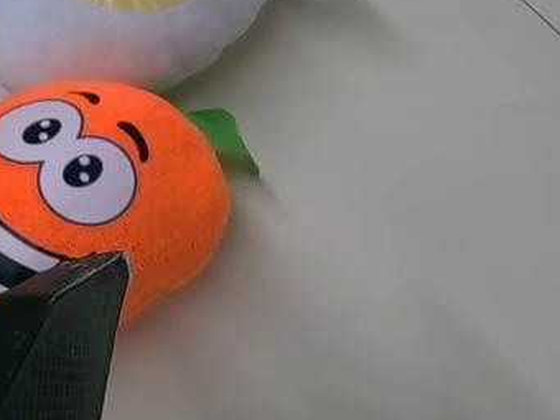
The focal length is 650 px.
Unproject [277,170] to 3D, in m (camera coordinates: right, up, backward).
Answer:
(-0.001, 0.012, -0.200)

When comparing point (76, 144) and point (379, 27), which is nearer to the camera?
point (76, 144)

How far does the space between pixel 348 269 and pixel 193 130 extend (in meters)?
0.059

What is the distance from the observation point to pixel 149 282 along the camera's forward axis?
0.159 metres

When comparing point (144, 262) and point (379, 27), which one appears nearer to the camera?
point (144, 262)

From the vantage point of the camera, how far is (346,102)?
216mm

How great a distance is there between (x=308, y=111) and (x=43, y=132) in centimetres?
8.9

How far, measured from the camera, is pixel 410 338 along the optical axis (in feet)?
0.588

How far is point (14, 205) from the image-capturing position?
0.145 meters

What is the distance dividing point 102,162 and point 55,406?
87mm

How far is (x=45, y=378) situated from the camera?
0.071 meters

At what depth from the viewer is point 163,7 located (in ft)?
0.595

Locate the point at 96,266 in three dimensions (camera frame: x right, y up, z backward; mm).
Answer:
(-27, -8, -95)

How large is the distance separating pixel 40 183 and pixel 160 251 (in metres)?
0.032

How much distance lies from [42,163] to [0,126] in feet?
0.054

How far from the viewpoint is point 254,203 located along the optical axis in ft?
0.636

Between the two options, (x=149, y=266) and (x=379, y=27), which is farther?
(x=379, y=27)

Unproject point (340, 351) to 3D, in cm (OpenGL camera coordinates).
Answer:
(1.6, -3.8, -17.5)

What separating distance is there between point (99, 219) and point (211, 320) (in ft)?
0.141

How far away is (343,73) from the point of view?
8.72 inches

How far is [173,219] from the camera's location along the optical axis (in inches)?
6.29
